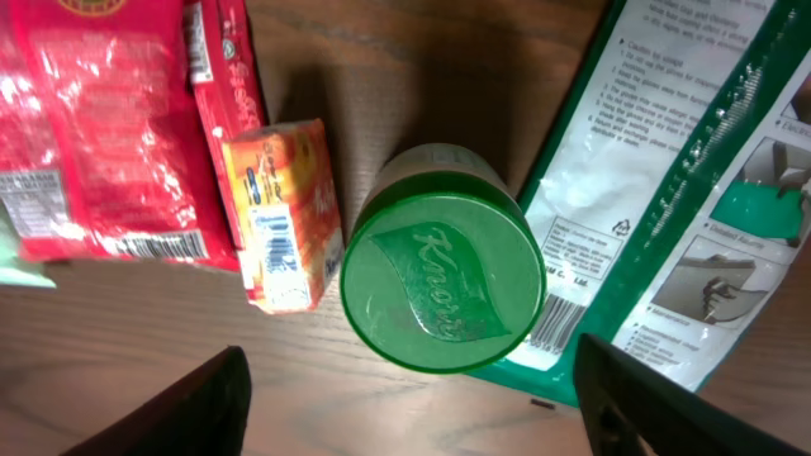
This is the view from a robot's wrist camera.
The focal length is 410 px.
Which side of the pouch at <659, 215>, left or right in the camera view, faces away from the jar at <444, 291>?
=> right
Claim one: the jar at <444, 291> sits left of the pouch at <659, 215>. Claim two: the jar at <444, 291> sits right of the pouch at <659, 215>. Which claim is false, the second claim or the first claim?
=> the second claim
